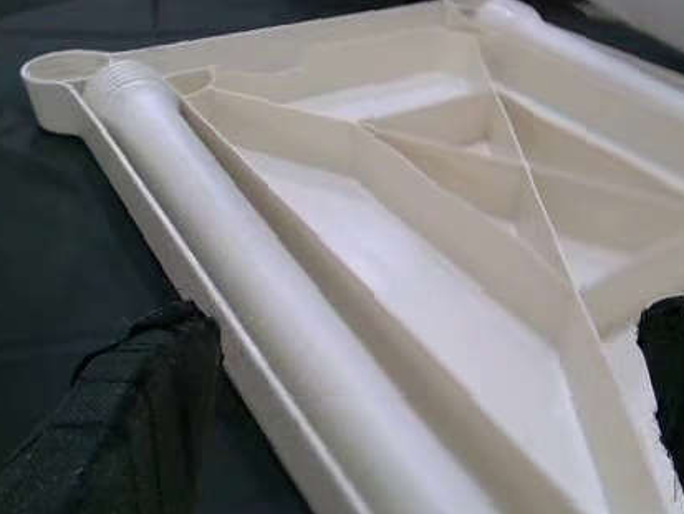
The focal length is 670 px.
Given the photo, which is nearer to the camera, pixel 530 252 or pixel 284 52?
pixel 530 252

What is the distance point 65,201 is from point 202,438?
0.238m

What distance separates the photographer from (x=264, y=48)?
1.242 ft

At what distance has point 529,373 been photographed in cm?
22.9

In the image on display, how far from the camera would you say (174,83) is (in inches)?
13.99

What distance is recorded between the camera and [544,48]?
0.384 metres

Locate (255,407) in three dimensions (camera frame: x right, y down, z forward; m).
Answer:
(-0.026, 0.045, 0.201)

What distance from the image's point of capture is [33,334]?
0.793 ft

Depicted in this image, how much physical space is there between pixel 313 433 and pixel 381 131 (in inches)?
7.38

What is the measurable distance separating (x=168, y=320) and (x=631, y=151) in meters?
0.302

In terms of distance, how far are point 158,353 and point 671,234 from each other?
262 mm

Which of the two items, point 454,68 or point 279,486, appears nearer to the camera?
point 279,486

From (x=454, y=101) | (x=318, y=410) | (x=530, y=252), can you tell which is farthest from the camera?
(x=454, y=101)

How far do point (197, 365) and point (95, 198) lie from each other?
236 millimetres

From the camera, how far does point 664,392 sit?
0.093 meters

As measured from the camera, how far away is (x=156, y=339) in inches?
3.50

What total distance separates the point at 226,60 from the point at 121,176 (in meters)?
0.114

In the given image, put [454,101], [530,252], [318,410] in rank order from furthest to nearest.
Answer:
[454,101], [530,252], [318,410]

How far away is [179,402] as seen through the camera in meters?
0.087

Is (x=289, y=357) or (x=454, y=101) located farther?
(x=454, y=101)

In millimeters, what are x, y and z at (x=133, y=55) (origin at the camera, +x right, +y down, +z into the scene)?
(-111, -107, 359)

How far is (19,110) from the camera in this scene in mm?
374

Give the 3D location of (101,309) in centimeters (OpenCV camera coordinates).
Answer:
(-8.9, 2.0, 25.1)
